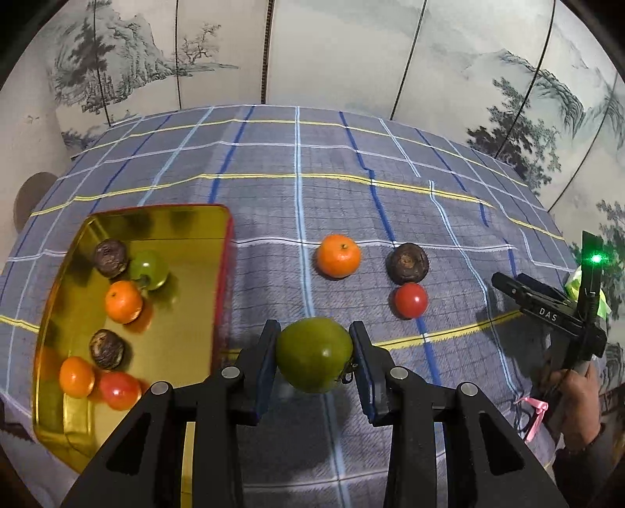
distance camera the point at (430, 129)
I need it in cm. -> It's about 77.0 cm away.
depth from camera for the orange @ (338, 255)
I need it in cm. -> Roughly 20.2 cm.
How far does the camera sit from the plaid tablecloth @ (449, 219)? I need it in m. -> The camera is 0.300 m from the plaid tablecloth @ (449, 219).
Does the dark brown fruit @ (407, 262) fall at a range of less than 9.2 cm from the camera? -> No
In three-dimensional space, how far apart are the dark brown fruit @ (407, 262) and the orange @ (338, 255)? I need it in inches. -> Just about 2.8 in.
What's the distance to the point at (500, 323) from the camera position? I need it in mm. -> Somewhere near 213 mm.
